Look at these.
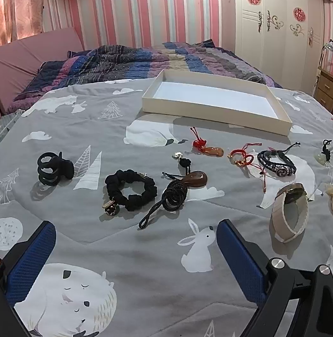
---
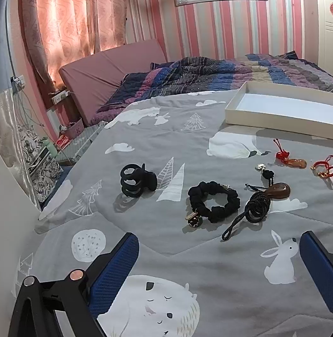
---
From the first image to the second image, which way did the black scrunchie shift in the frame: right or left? right
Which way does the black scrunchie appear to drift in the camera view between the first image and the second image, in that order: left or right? right
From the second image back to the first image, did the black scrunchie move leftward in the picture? yes
